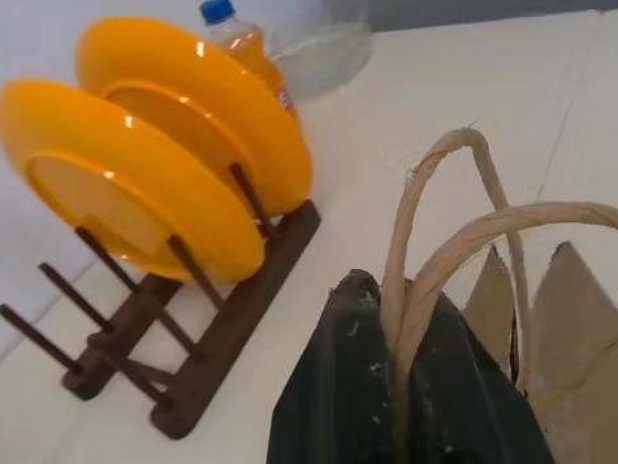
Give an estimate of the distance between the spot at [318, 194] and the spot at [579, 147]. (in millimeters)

214 millimeters.

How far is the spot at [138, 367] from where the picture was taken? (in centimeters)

38 centimeters.

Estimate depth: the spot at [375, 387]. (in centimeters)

6 centimeters.

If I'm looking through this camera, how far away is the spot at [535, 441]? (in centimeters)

6 centimeters.

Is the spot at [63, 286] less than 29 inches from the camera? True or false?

True.

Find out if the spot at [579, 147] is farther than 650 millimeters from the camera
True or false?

False.

